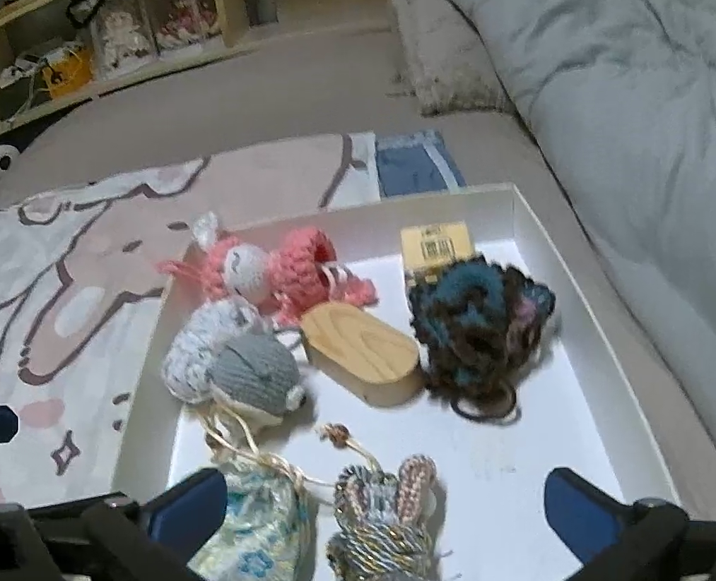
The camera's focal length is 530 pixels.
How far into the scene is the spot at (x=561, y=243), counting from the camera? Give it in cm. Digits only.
43.3
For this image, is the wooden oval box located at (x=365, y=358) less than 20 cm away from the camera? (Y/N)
N.
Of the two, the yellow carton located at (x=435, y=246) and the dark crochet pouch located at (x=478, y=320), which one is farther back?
yellow carton
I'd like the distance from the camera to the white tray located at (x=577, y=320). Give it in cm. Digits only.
29.1
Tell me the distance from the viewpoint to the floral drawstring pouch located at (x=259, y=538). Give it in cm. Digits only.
21.6
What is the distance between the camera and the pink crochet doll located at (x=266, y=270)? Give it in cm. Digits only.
36.9
